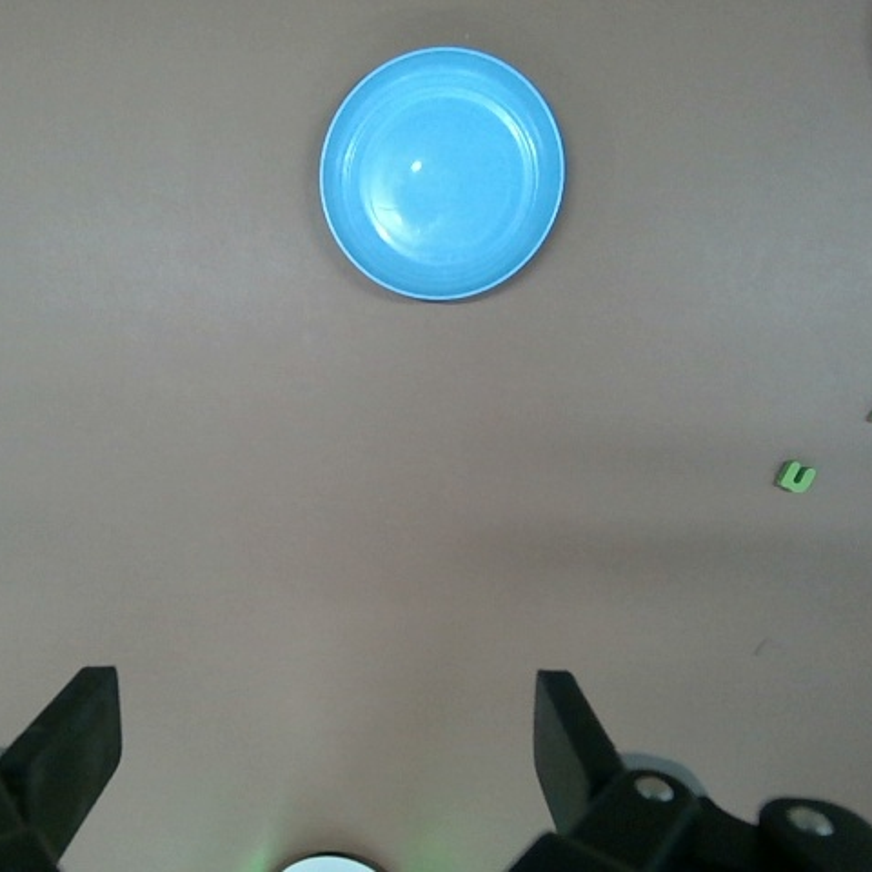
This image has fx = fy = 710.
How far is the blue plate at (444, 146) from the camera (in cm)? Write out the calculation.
Actual span ≈ 19.8 cm
Opposite edges: (442, 48), (442, 298)
Apparent span = 298 - 48 = 250 px
Distance = focal length · actual span / apparent span = 710 · 19.8 / 250 = 56.2 cm
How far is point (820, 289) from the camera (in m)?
0.59
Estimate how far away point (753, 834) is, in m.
0.10
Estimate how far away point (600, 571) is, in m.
0.64
